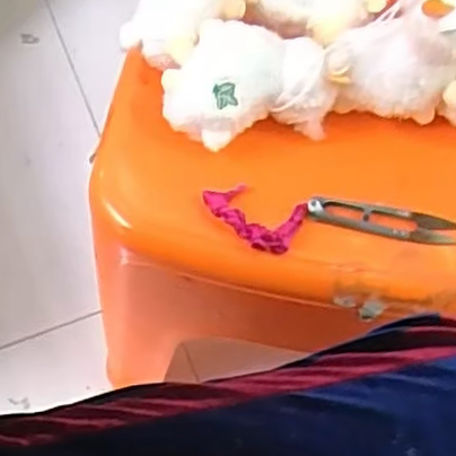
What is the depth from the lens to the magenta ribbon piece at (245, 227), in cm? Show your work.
Opposite edges: (202, 198), (303, 224)
Real size parallel to the image plane ≈ 7.0 cm
Apparent size = √((303 − 202)² + (224 − 198)²) = 104 px
Focal length ≈ 770 px
Distance = focal length × real size ÷ apparent size = 770 × 7.0 ÷ 104 = 51.8 cm
